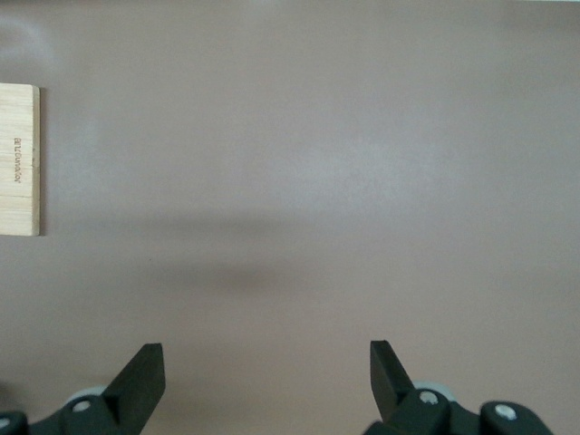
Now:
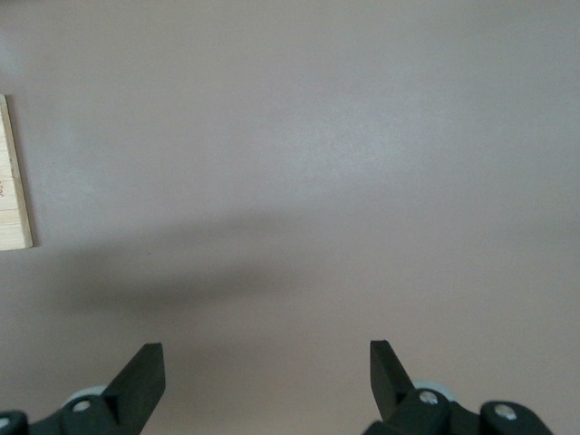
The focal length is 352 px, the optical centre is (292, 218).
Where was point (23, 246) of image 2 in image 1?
[29, 233]
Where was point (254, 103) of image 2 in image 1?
[275, 129]
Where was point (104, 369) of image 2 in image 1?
[88, 366]
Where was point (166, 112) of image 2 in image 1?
[189, 126]
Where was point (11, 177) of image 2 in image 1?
[31, 165]
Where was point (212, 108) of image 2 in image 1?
[234, 128]
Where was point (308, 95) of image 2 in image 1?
[328, 129]
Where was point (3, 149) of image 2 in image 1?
[28, 139]
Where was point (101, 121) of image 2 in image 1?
[126, 125]
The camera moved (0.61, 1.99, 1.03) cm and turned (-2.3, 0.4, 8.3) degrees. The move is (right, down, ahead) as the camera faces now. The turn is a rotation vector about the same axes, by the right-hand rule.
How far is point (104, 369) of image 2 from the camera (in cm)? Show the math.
In image 1: (88, 366)
Lens distortion: small
Without the rotation = (88, 366) rotated by (2.3, -0.4, -8.3) degrees = (111, 378)
Disparity in y = 378 - 369 = 9 px, too small to triangulate
Estimated depth ≈ 58.8 cm
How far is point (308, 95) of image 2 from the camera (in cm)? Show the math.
In image 1: (328, 129)
Lens distortion: small
Without the rotation = (328, 129) rotated by (2.3, -0.4, -8.3) degrees = (312, 110)
Disparity in y = 110 - 95 = 15 px
Pixels from centre = 110 - 218 = -108 px
Depth = (focal length · move down - pixels from centre · move ahead) / disparity = (352 · 1.99 - (-108) · 1.03) / 15 = (700.48 - (-111.24)) / 15 = 811.72 / 15 = 54.1 cm
